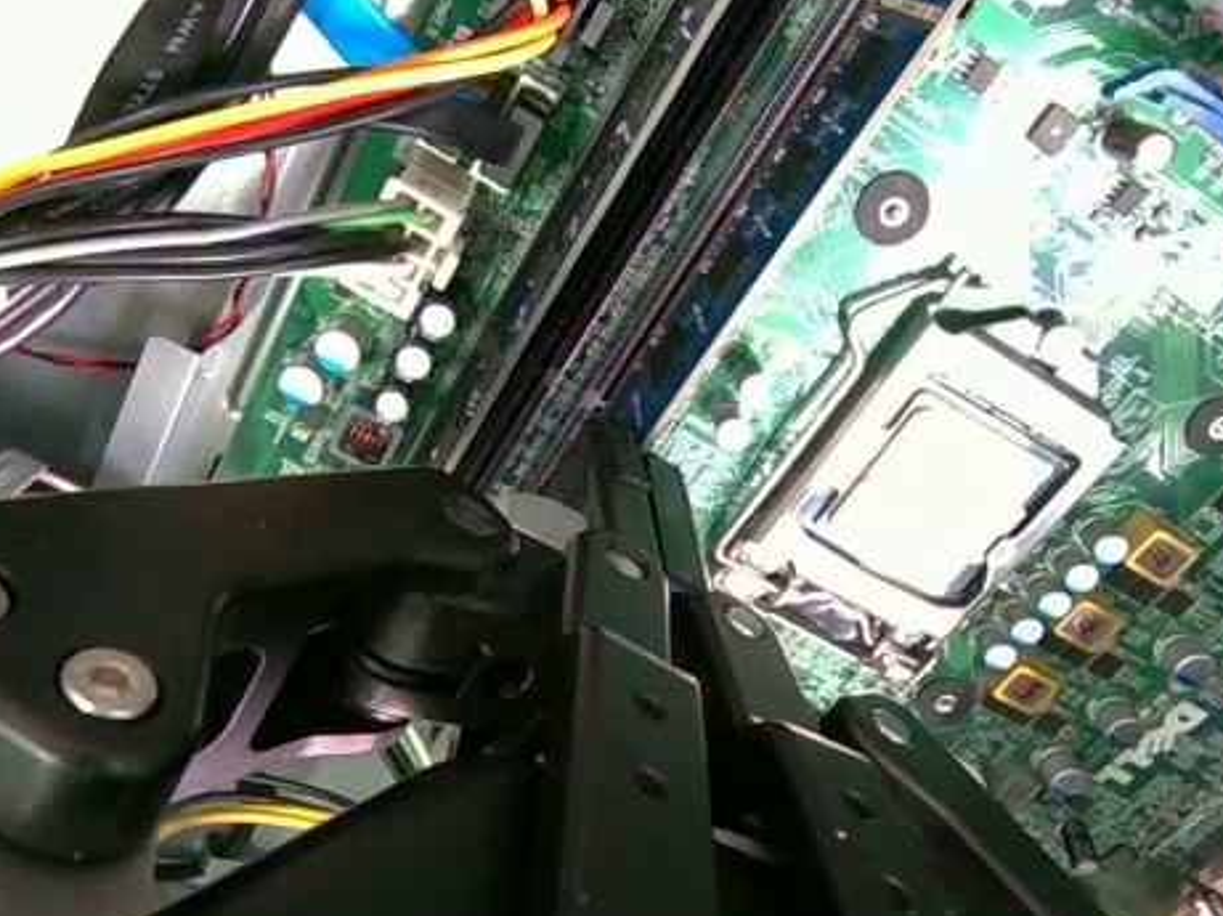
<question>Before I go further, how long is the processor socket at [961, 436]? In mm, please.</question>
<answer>72</answer>
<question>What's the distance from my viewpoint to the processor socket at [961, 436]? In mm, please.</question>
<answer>187</answer>
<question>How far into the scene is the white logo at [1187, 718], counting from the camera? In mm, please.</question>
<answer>224</answer>
